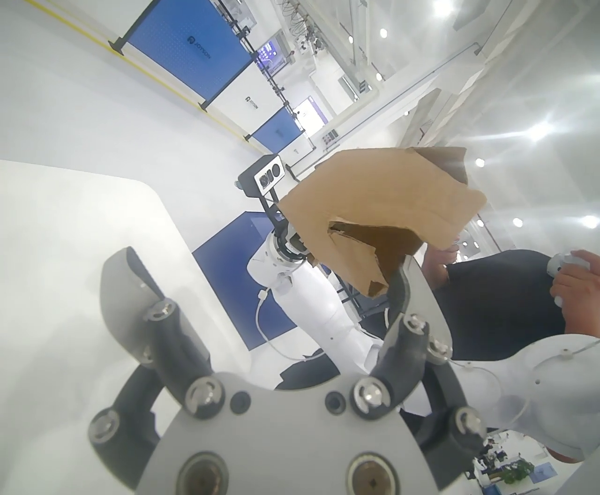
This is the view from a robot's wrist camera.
Operator: Estimate the distance between the camera and the spot at pixel <459, 102>. In feet, please.
Robot: The distance between the camera and the spot at pixel <459, 102> comes out to 18.5 feet.
Operator: please estimate depth for the spot at pixel <356, 63>
In feet, please.
Robot: As far as I can tell, the spot at pixel <356, 63> is 18.0 feet from the camera.
Operator: how far is it the spot at pixel <459, 102> to the spot at pixel <48, 273>
In feet, please.
Robot: Measured point to point, the spot at pixel <459, 102> and the spot at pixel <48, 273> are 26.9 feet apart.
Operator: Find the depth of the spot at pixel <48, 273>. In feet, please.
Robot: From where the picture was taken, the spot at pixel <48, 273> is about 1.1 feet away.
Operator: Tell which is farther away: the spot at pixel <389, 61> or the spot at pixel <69, 426>.
Robot: Of the two, the spot at pixel <389, 61> and the spot at pixel <69, 426>, the farther is the spot at pixel <389, 61>.
Operator: Distance of the spot at pixel <386, 25> from the lens, in feet?
Robot: Measured from the camera, the spot at pixel <386, 25> is 16.3 feet away.
Operator: Judge whether the spot at pixel <326, 73> lies more than 36 feet away from the camera.
Robot: No
